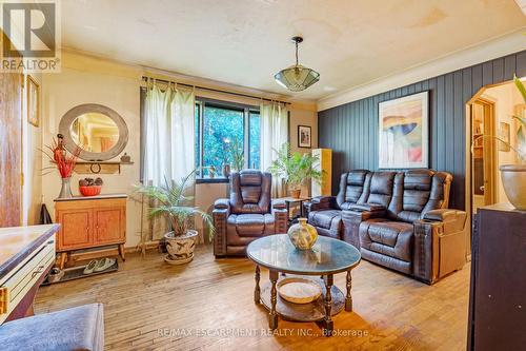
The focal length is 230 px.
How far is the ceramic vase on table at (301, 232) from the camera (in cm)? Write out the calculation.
Edges: (291, 224), (312, 247)
Actual size ≈ 25.9 cm
Size in the image = √((312 - 291)² + (247 - 224)²) = 31 px
Distance = focal length · actual size / size in the image = 230 · 25.9 / 31 = 192.2 cm
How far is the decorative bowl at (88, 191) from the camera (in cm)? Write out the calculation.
Edges: (79, 191), (101, 190)
Actual size ≈ 27.1 cm
Size in the image = √((101 - 79)² + (191 - 190)²) = 22 px
Distance = focal length · actual size / size in the image = 230 · 27.1 / 22 = 283.3 cm
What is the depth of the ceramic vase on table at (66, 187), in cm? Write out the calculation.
Edges: (65, 177), (65, 198)
Actual size ≈ 24.6 cm
Size in the image = 198 - 177 = 21 px
Distance = focal length · actual size / size in the image = 230 · 24.6 / 21 = 269.4 cm
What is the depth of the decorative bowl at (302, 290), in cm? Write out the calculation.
Edges: (277, 290), (322, 290)
Actual size ≈ 37.3 cm
Size in the image = 322 - 277 = 45 px
Distance = focal length · actual size / size in the image = 230 · 37.3 / 45 = 190.6 cm
